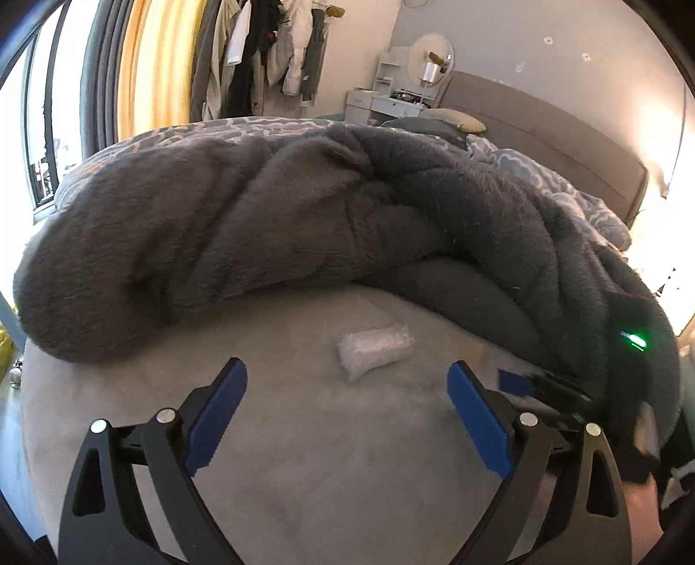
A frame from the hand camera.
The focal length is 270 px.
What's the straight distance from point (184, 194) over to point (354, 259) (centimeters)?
15.7 cm

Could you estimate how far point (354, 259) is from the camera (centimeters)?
24.6 cm

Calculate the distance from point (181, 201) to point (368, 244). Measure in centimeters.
17.2 cm

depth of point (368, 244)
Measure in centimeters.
25.6 cm

